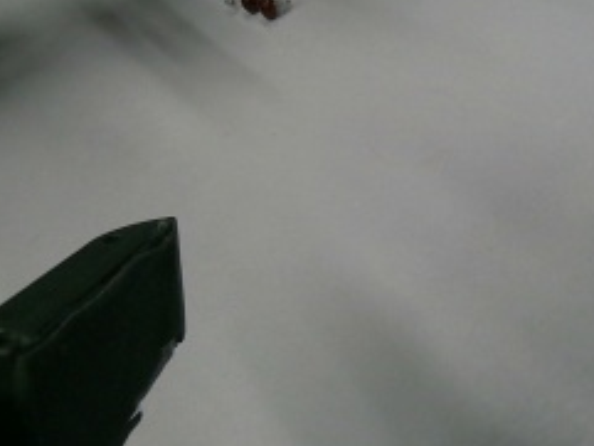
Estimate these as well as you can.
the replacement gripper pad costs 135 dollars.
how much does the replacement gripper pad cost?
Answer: the replacement gripper pad costs 135 dollars.
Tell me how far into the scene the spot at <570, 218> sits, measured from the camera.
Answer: 6.1 inches.
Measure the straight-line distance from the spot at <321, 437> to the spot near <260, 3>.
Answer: 8.3 inches.
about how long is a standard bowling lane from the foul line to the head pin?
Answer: it's about 60 feet, or roughly 18 meters.
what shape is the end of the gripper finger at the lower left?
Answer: angular, coming to a point
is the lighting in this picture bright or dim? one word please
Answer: dim
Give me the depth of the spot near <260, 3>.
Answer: 10.7 inches.
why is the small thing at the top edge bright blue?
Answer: it isn't blue, the small thing at the top edge is reddish brown.
